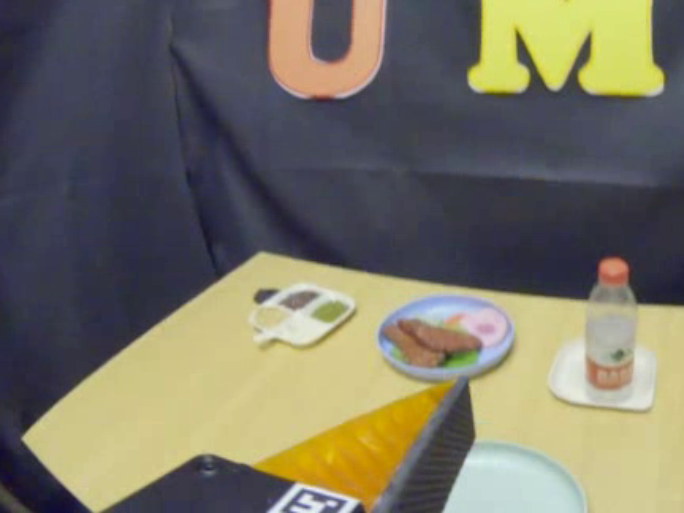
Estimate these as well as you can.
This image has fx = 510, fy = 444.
- camera to pixel (x=474, y=228) distance pls
[mm] Just the number.
= 955
- What's farther from the viewpoint: the pale green plate at (x=509, y=510) or the small tray at (x=303, y=314)?
= small tray
- Range to the bottle at (x=610, y=330)? [mm] Just the number.
= 501
- How much deeper does pixel (x=201, y=100) sit in the image than pixel (x=309, y=350)? [mm] Just the number.
= 390
- please estimate depth for pixel (x=610, y=420)
[mm] Just the number.
= 529
- In this image, is pixel (x=266, y=406) over 1000 mm away from the camera?
= no
- Going by depth from the camera, is pixel (x=271, y=170) the nearer one relative to pixel (x=675, y=10)?
= no
